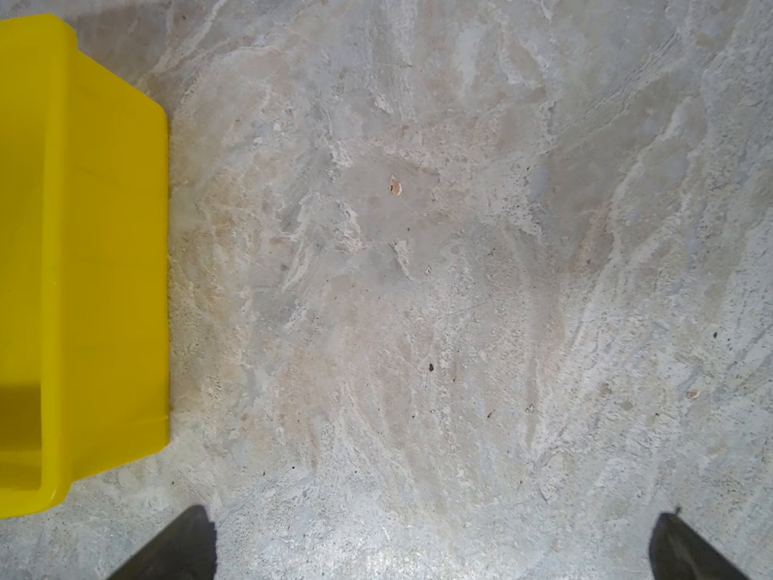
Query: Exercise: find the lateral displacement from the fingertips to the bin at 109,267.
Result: left 0.191 m
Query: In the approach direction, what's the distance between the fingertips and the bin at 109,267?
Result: roughly 0.157 m
